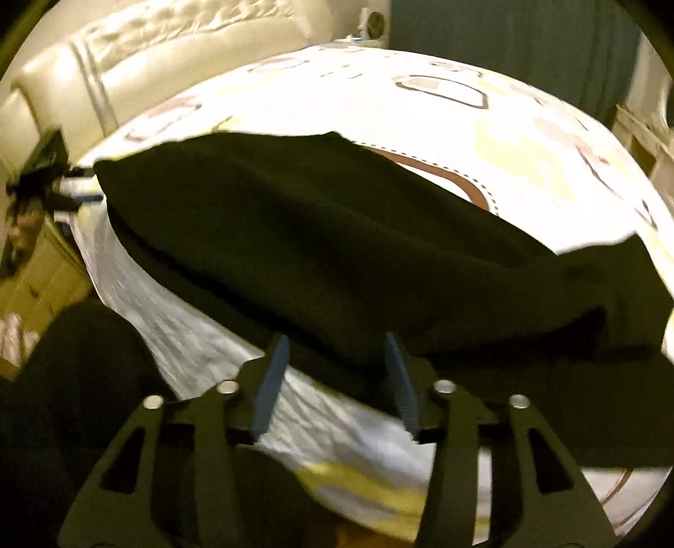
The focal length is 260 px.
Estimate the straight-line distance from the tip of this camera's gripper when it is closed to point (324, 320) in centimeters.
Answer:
2.3

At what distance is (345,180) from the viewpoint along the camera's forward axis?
222mm

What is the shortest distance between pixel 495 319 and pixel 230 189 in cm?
22.0

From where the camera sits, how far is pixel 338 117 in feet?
1.185

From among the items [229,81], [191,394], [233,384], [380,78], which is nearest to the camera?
[233,384]

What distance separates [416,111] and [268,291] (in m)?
0.404

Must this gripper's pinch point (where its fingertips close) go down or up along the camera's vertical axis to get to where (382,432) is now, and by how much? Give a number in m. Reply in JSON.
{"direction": "down", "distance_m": 0.052}

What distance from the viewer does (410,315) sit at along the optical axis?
14.5 centimetres

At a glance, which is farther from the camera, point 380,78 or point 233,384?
point 380,78

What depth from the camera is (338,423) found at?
129mm

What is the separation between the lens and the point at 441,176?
0.839ft

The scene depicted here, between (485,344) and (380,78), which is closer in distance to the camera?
(485,344)

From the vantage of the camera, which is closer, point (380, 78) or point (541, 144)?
point (541, 144)

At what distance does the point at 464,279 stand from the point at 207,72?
1.240m

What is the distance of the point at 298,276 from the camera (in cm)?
16.4

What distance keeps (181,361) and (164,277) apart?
2.93 inches

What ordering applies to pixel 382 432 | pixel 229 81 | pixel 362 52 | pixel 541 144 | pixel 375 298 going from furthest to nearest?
pixel 362 52
pixel 229 81
pixel 541 144
pixel 375 298
pixel 382 432

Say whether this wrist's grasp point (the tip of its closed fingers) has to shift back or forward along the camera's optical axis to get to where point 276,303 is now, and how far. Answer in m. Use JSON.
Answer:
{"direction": "forward", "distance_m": 0.026}

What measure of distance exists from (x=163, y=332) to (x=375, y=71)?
0.817 m

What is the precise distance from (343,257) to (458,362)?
9.6 centimetres

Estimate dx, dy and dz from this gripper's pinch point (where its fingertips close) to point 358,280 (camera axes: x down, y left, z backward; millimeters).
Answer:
(-31, -11, -28)

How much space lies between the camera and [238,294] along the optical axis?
164mm

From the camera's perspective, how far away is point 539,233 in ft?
0.667

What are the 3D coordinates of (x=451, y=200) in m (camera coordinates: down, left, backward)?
(-0.059, -0.094, -0.197)

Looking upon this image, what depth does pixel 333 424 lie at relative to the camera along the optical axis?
5.07 inches

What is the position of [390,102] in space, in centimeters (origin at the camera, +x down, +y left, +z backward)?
(-31.7, -9.7, -40.7)

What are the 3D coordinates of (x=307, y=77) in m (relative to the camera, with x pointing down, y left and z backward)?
(-0.544, 0.088, -0.579)
